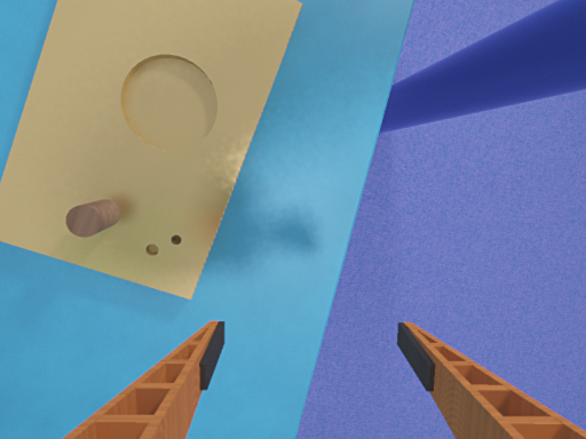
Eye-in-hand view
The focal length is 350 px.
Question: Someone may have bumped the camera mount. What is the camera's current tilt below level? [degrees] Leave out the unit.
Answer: 77

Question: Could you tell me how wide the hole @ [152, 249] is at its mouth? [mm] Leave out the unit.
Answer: 7

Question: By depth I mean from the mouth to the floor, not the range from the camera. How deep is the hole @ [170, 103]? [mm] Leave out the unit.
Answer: 7

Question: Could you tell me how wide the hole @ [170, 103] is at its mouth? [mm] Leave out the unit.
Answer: 54

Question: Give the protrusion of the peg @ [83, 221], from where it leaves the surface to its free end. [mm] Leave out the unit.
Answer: 31

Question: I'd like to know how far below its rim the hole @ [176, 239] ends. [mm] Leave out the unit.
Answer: 13

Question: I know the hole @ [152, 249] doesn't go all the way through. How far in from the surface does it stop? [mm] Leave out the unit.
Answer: 7

